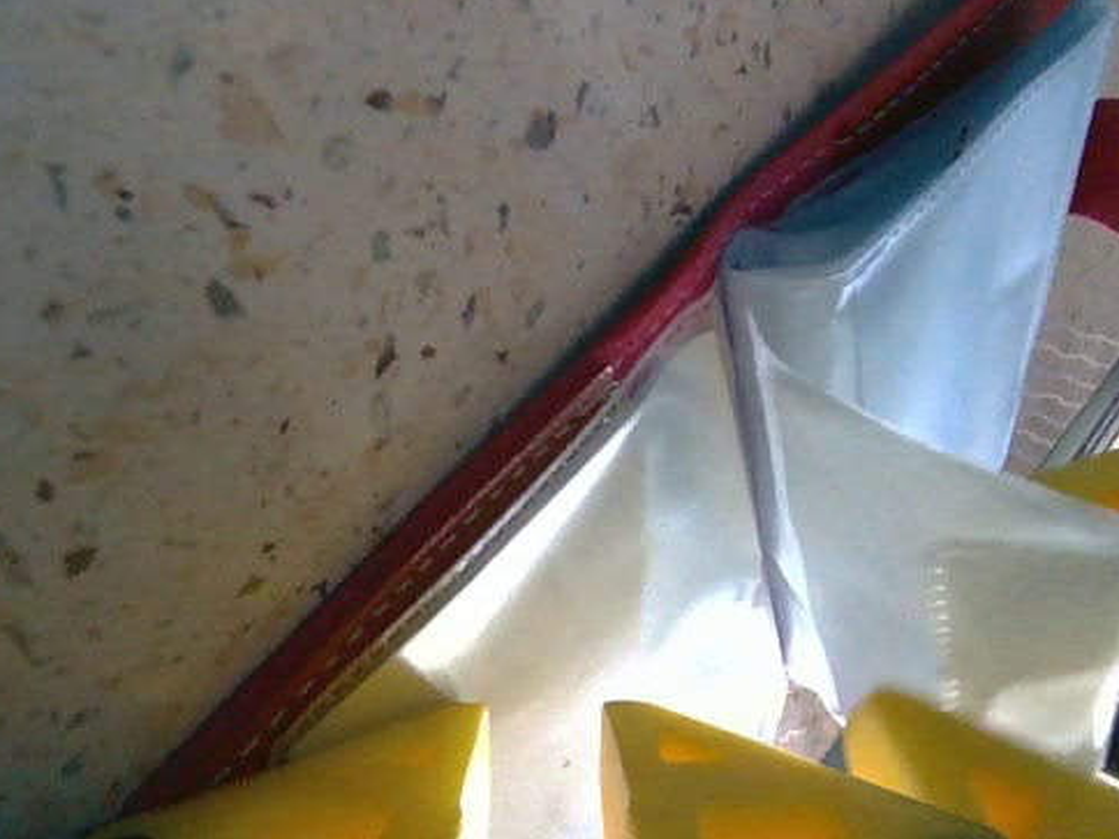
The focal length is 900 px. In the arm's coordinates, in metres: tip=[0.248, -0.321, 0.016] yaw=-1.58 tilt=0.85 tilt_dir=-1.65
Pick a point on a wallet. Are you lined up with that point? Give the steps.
Wallet: pixel (593, 560)
Where the gripper would land, going straight down: (499, 713)
Gap right in the image ≈ 0.015 m
Gap up in the image ≈ 0.013 m
Image right, in the arm's axes = (cos(yaw), sin(yaw)) = (cos(-1.58), sin(-1.58)) = (-0.009, -1.000)
Image up, in the arm's axes = (-sin(yaw), cos(yaw)) = (1.000, -0.009)
Move = gap right * image right + gap up * image up = 0.015 * (-0.009, -1.000) + 0.013 * (1.000, -0.009) = (0.013, -0.015) m
Goal = tip + move = (0.248, -0.321) + (0.013, -0.015) = (0.261, -0.336) m
Distance to move = sqrt(0.013^2 + (-0.015)^2) = 0.01985 m
Lined up (within 0.02 m)? 0.01985 < 0.02, so yes
